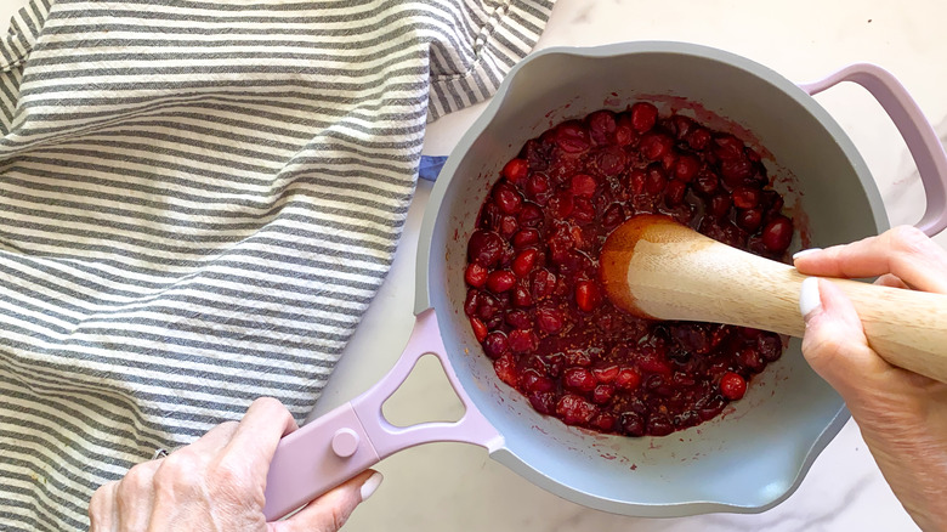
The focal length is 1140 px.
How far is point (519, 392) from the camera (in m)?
0.572
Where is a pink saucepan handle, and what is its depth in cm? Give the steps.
Pixel: (366, 433)
Edge pixels: (266, 493), (455, 379)
Size in the image = √((455 − 266)² + (493 − 379)²) = 221 px
Physical size ≈ 9.5 cm
Depth = focal length × physical size ÷ size in the image = 1140 × 9.5 ÷ 221 = 49.0 cm
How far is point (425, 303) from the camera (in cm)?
48.7
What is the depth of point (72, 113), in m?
0.560
